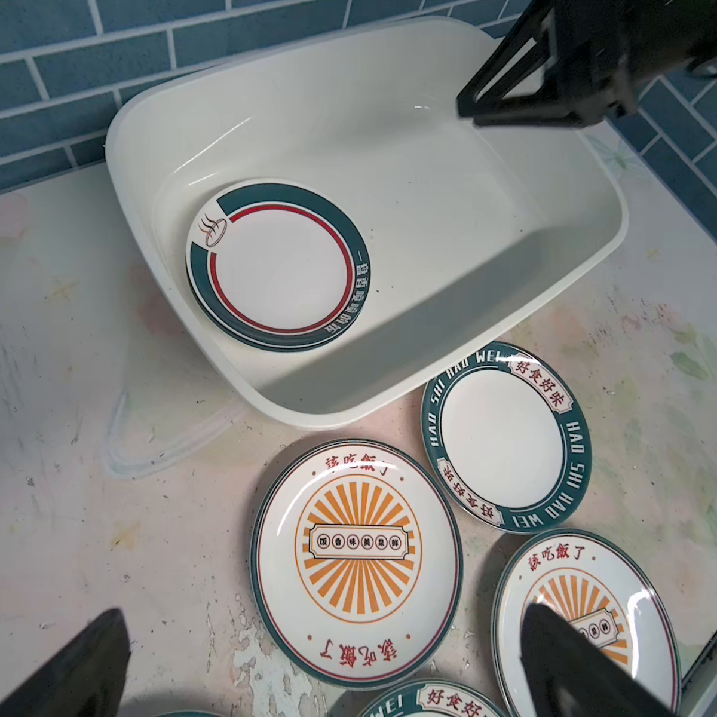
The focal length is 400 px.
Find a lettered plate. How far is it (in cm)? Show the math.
Position in the image: (356, 546)
Edges: (251, 564), (461, 564)
Apparent size = 461 - 251 = 210 px
Physical size: about 17.9 cm
Distance = focal length * physical size / apparent size = 400 * 17.9 / 210 = 34.1 cm
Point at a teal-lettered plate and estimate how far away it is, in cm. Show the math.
Position in the image: (276, 250)
Edges: (187, 265), (370, 265)
Apparent size = 370 - 187 = 183 px
Physical size: about 17.5 cm
Distance = focal length * physical size / apparent size = 400 * 17.5 / 183 = 38.3 cm
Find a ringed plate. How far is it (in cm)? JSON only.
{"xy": [571, 571], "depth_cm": 37.3}
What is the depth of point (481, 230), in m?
0.48
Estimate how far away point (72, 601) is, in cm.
29.8
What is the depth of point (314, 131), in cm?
46.2
